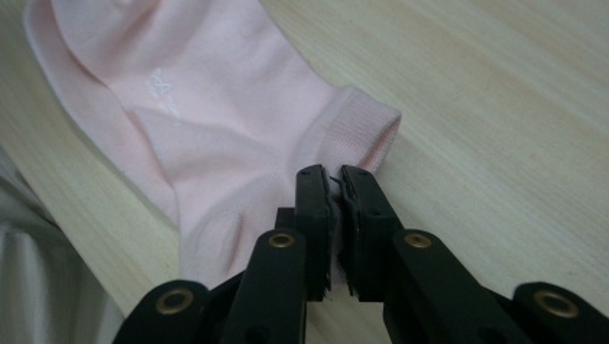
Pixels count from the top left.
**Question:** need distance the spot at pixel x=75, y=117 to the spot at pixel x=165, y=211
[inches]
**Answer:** I'd say 2.3 in.

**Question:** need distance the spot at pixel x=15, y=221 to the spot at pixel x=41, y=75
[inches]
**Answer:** I'd say 3.6 in.

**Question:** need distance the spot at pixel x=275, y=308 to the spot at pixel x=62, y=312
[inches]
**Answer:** I'd say 7.3 in.

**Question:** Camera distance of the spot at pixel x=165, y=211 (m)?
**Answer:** Close to 0.120 m.

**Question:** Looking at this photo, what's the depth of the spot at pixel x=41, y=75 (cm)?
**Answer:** It's about 16.0 cm away.

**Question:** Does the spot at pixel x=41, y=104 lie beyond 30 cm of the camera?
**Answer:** No.

